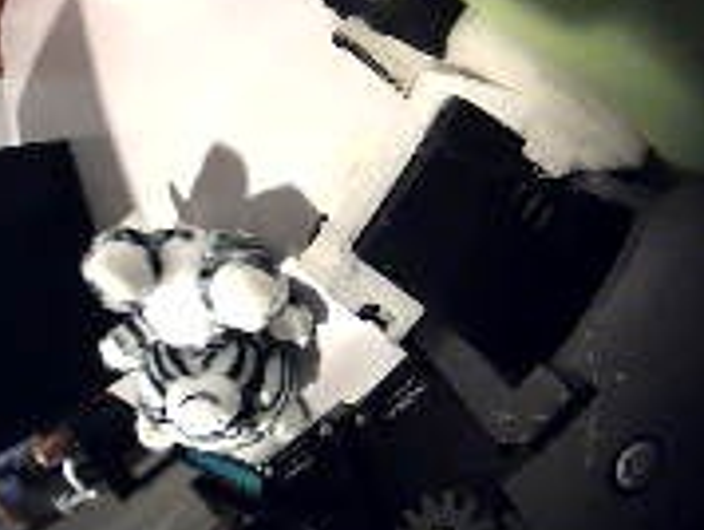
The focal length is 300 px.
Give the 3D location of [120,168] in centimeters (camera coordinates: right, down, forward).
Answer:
(-19.1, -7.4, 18.9)

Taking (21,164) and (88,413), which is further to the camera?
(88,413)

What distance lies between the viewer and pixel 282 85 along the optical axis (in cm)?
12.5

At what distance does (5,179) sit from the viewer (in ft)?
0.47

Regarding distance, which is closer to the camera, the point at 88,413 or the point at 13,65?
the point at 13,65

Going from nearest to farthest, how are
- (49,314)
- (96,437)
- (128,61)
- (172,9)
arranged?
(172,9)
(128,61)
(49,314)
(96,437)

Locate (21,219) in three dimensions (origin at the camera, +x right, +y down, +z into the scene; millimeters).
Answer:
(-299, -21, 163)

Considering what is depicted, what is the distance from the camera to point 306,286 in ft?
0.57

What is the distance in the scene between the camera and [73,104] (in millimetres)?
180

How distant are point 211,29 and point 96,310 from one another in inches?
11.36

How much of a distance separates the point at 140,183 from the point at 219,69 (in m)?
0.12

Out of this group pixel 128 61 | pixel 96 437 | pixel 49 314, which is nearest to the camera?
pixel 128 61

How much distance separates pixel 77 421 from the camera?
0.64 m

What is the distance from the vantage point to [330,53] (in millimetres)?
112

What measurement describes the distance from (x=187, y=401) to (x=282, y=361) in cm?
6.5

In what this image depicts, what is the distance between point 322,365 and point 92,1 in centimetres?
36.1

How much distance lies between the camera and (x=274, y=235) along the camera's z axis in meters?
0.17

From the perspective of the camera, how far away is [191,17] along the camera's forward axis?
117 millimetres

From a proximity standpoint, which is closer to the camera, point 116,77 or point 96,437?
point 116,77

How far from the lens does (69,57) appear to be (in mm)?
156

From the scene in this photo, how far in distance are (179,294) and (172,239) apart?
3.6 centimetres

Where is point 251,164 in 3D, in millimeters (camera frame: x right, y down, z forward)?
(-54, -55, 150)

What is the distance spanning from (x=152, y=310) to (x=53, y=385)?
0.20 m
